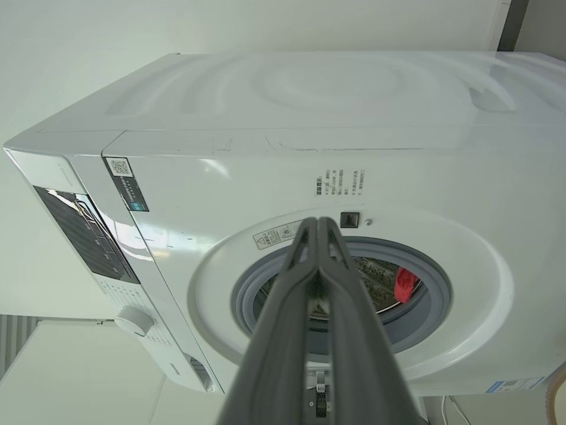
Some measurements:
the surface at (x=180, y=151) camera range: 28 centimetres
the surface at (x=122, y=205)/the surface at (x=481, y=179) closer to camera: The surface at (x=481, y=179)
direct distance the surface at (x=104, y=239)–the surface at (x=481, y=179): 43 centimetres
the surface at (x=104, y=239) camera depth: 37 centimetres
